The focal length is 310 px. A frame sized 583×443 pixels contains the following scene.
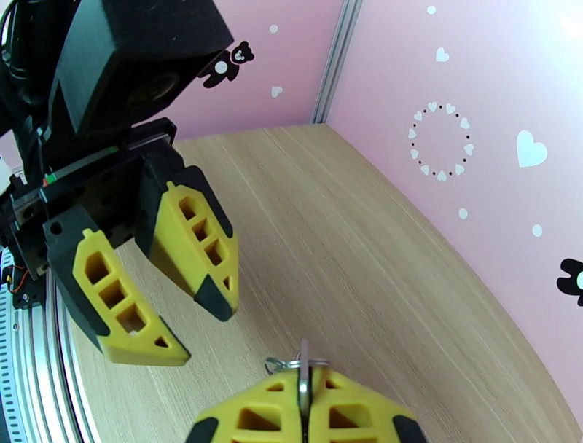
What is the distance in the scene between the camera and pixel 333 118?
0.865 metres

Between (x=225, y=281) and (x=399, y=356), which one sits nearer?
(x=225, y=281)

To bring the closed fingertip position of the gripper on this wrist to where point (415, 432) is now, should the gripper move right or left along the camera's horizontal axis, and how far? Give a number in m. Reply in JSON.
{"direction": "right", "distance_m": 0.024}

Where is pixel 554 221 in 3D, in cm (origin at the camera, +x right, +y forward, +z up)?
(44.8, 39.7, 1.4)

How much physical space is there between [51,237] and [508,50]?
2.142 feet

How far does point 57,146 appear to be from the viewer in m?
0.097

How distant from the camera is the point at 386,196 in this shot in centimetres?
66.6

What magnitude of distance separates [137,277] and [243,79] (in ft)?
1.809

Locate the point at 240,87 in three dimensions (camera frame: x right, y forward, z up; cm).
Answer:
(-15.7, 71.0, 36.1)

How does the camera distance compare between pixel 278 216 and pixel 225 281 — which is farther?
pixel 278 216

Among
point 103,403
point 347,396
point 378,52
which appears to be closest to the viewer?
point 347,396

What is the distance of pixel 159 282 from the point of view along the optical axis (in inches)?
15.47

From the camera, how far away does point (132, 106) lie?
0.261 ft

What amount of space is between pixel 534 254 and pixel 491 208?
13.0 cm

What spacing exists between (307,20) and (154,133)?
2.360 ft

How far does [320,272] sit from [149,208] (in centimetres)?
36.0

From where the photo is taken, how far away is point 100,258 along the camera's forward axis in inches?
3.84

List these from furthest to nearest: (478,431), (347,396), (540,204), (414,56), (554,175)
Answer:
(414,56) → (540,204) → (554,175) → (478,431) → (347,396)

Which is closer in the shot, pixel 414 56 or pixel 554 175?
pixel 554 175

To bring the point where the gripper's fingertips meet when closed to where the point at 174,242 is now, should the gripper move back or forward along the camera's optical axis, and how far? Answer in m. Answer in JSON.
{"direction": "forward", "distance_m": 0.045}

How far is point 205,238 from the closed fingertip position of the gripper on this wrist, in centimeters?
7.7

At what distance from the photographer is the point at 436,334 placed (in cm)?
43.4

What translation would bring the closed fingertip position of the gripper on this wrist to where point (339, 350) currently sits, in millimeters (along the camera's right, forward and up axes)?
(48, 297, -113)

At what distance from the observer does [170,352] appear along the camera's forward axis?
0.102 meters

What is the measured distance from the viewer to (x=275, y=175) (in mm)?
622

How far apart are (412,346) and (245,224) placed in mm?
331

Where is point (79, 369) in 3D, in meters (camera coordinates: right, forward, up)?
(-0.280, 0.267, -0.175)
